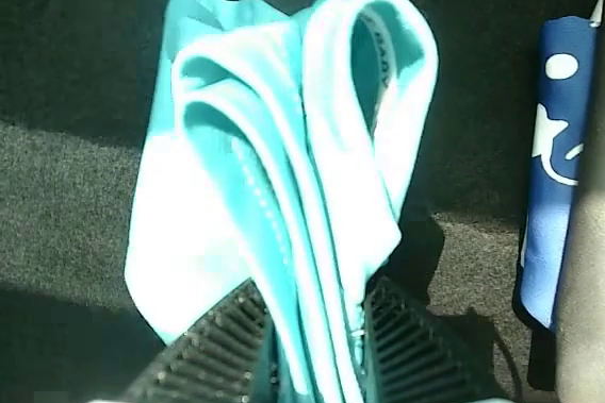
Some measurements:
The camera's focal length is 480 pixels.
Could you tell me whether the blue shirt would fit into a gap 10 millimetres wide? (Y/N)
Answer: N
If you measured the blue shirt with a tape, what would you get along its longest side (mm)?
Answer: Approx. 126 millimetres
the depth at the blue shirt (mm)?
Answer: Approx. 196 millimetres
